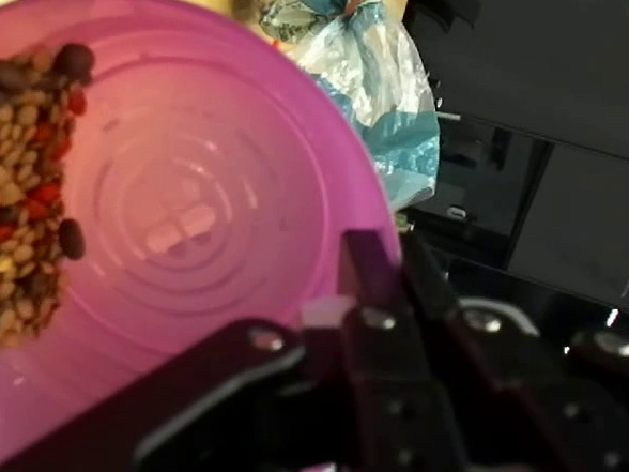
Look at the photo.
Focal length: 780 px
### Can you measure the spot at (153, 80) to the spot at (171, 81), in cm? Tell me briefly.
The Euclidean distance from the spot at (153, 80) to the spot at (171, 81) measures 0.4 cm.

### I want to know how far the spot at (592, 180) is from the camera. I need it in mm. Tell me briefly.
Along the camera's viewing axis, the spot at (592, 180) is 5361 mm out.

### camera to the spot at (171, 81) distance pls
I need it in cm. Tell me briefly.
The spot at (171, 81) is at a depth of 17.9 cm.

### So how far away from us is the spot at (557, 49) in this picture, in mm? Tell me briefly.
The spot at (557, 49) has a depth from the camera of 5119 mm.

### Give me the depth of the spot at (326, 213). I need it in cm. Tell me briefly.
The spot at (326, 213) lies at roughly 18.5 cm from the camera.

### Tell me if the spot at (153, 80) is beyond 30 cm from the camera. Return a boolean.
False

